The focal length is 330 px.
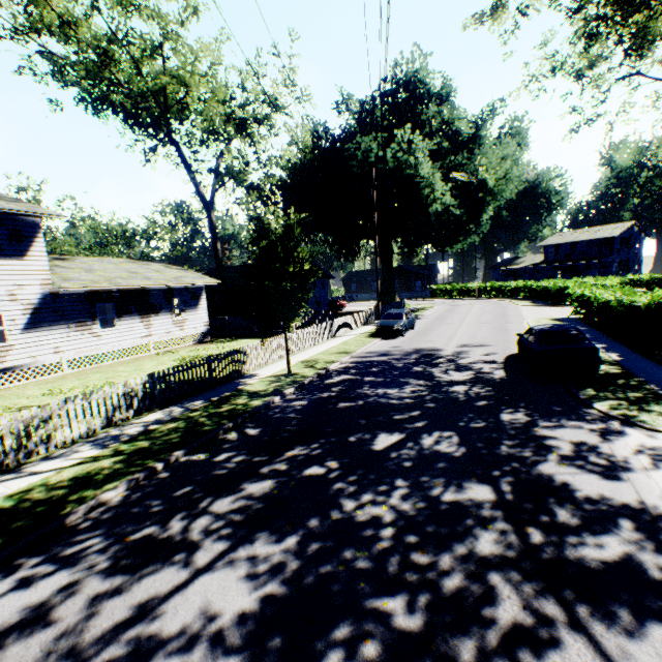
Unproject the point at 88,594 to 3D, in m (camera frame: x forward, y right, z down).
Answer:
(4.37, -3.20, 3.48)

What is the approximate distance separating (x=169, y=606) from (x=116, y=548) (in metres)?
1.67

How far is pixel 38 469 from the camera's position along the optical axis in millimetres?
7574

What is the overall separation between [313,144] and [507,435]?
127 feet

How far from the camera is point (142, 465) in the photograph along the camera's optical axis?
24.2ft

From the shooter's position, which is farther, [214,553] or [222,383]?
[222,383]

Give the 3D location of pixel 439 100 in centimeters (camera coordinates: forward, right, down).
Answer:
(3525, 1151, -2451)

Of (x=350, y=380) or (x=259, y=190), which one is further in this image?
(x=259, y=190)

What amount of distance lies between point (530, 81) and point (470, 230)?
22.6 metres

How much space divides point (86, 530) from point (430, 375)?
36.2 feet

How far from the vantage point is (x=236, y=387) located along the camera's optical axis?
12.9 metres

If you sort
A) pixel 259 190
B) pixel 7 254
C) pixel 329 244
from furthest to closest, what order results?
pixel 329 244
pixel 259 190
pixel 7 254

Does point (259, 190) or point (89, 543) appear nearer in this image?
point (89, 543)

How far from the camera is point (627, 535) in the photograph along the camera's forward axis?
469cm

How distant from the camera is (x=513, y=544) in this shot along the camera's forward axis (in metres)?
4.68

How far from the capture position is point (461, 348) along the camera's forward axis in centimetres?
1753

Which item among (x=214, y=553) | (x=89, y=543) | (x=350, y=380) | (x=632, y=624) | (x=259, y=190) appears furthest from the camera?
(x=259, y=190)

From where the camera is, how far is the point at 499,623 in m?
3.64

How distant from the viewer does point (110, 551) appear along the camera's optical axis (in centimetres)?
509

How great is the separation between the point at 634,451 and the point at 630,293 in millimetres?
13888

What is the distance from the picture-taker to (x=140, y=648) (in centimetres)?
365

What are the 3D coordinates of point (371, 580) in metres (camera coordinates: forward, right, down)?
(4.27, 0.53, 3.23)

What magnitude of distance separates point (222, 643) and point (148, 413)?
27.9 feet
